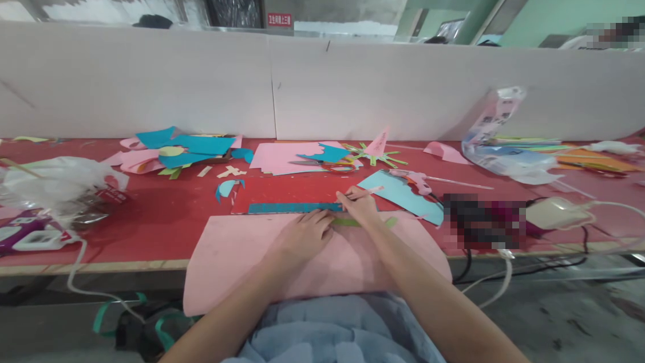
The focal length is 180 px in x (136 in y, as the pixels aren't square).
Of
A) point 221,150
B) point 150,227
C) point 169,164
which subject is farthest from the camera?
point 221,150

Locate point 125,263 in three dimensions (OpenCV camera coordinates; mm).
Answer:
(-326, 182, 272)

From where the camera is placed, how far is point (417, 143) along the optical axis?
0.81 metres

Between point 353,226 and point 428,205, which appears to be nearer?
point 353,226

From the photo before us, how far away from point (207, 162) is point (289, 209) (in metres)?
0.35

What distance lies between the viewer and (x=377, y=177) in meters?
0.56

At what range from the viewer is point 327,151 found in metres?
0.65

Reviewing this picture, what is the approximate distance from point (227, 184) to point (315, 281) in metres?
0.34

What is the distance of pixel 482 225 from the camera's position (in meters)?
0.45

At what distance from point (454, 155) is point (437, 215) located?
39.8 cm

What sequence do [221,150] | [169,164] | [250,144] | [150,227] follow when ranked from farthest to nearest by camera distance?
[250,144], [221,150], [169,164], [150,227]

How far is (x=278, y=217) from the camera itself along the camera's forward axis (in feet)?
1.28

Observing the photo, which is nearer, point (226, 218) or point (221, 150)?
point (226, 218)

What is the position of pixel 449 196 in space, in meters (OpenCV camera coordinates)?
(0.302, 0.047, 0.480)

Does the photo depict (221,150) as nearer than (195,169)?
No

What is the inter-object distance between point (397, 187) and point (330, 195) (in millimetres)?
204

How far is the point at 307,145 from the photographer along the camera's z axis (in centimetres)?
68.3

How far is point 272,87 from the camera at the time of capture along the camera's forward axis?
0.54 m

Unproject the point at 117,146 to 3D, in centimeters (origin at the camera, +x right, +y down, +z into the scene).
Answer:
(-75.8, -16.9, 57.1)

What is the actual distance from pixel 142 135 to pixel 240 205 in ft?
1.74

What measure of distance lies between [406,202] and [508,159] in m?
0.44

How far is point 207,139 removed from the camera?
0.61 m

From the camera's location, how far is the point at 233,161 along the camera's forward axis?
0.55m
